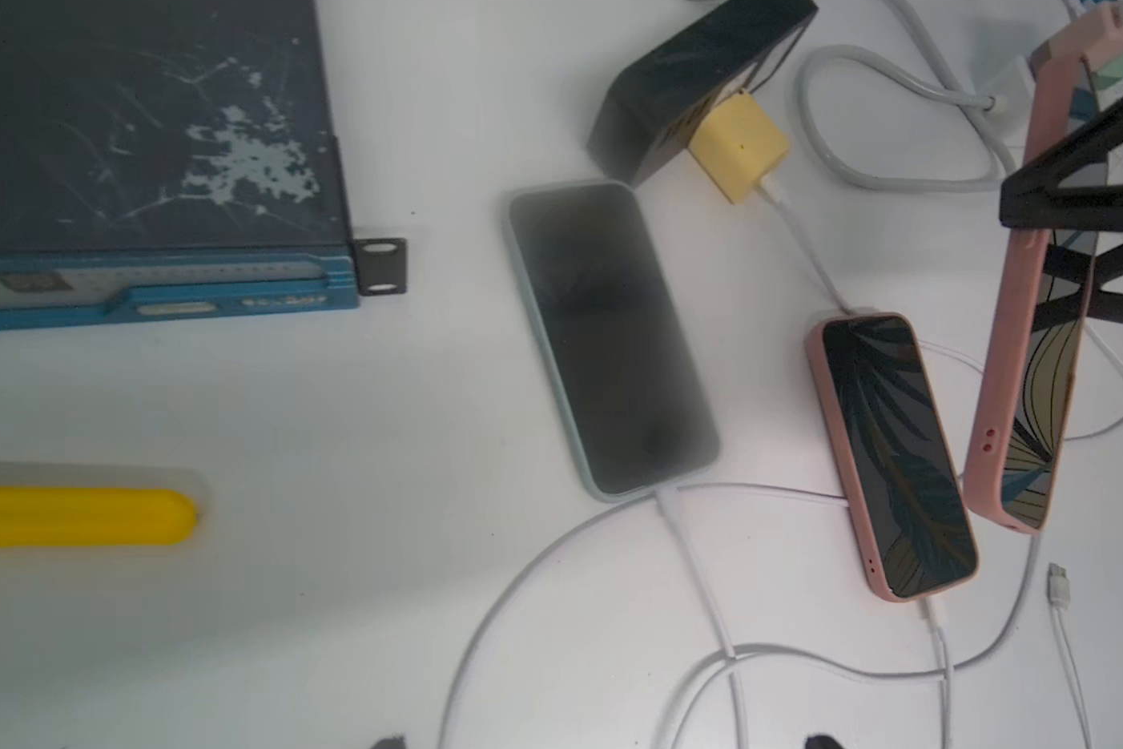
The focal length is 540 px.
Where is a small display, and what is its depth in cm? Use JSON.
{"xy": [621, 367], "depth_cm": 25.9}
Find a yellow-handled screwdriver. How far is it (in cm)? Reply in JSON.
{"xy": [157, 517], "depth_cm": 18.4}
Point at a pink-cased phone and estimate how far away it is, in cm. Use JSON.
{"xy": [1060, 73], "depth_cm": 17.6}
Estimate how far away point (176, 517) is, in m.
0.19
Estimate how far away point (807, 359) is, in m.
0.31
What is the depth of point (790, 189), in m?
0.34
